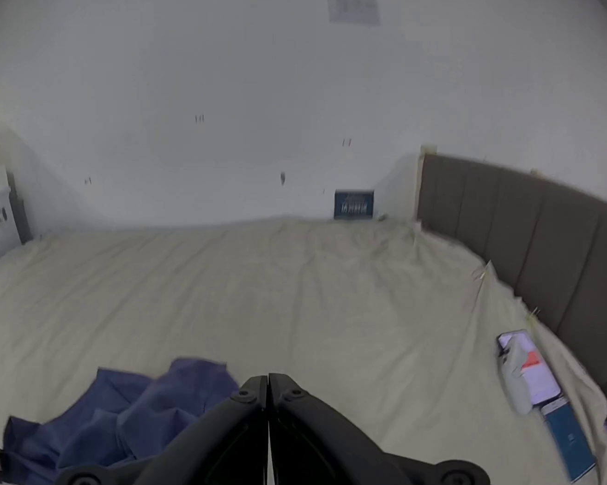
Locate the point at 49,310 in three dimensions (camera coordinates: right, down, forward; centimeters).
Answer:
(-62.2, 15.6, 42.3)

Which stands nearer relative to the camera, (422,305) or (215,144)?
(422,305)

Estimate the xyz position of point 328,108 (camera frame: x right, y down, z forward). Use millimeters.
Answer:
(112, -553, 1002)

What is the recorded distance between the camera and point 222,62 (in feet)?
2.93

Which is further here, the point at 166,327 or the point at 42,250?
the point at 42,250

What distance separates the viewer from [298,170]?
3.568 feet

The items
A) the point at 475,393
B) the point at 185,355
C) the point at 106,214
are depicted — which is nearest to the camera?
the point at 475,393

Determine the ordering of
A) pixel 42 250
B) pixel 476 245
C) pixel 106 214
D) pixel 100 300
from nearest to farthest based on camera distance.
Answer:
pixel 100 300, pixel 476 245, pixel 42 250, pixel 106 214

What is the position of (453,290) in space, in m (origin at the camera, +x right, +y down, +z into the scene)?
(0.351, 0.103, 0.543)

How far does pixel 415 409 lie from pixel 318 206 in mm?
941

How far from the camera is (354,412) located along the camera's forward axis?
296mm

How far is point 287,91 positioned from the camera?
0.96m

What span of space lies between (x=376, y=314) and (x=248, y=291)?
0.28m

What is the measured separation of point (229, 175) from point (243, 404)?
1090mm

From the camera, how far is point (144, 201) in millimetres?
1068

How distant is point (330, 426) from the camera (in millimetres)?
63

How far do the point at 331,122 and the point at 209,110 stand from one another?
0.51 m

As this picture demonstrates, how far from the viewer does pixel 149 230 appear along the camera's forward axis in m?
1.00

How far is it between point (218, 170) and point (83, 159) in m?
0.73

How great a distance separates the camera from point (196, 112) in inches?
37.75

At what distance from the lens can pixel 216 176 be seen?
3.494 ft

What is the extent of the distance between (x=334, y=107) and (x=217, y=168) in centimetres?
55.3

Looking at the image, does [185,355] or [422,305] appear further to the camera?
[422,305]
